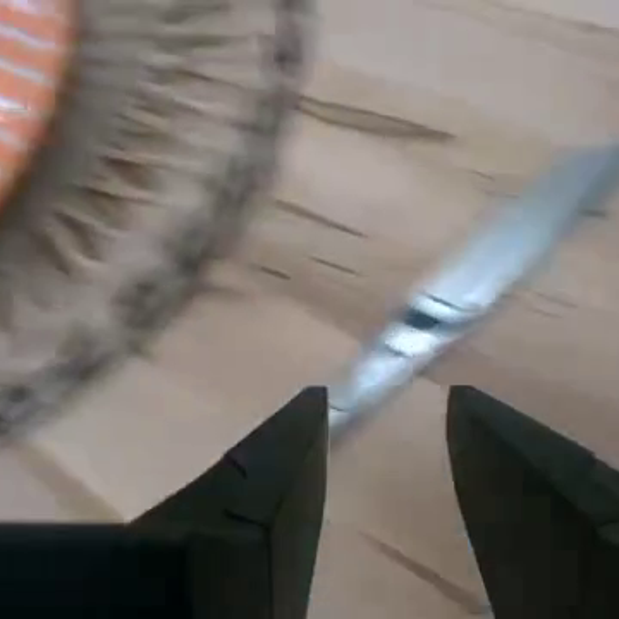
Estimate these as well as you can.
the knife at pixel (478, 274) left-right relation to gripper: right
the knife at pixel (478, 274) ahead of fingertips along the tool axis: 6.2cm
side shift to align with the placemat at pixel (107, 294): left 8.9cm
